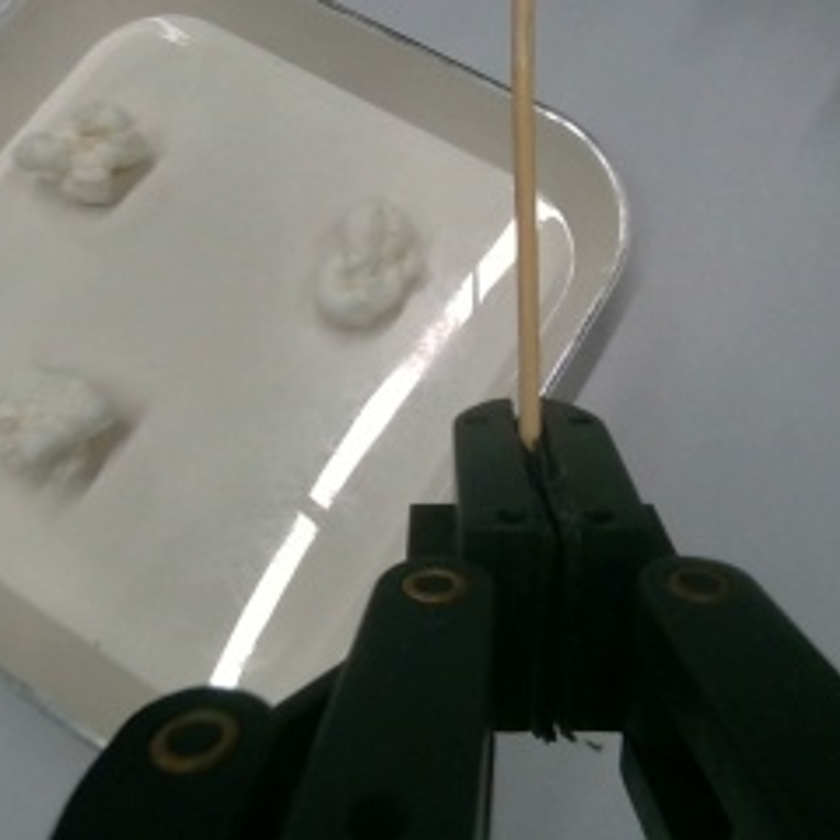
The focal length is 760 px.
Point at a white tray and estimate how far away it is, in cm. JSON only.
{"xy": [152, 582], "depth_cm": 15.4}
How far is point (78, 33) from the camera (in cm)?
18.3
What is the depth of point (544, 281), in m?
0.169
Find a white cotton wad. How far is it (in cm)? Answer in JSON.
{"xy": [369, 271], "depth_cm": 16.0}
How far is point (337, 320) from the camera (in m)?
0.168
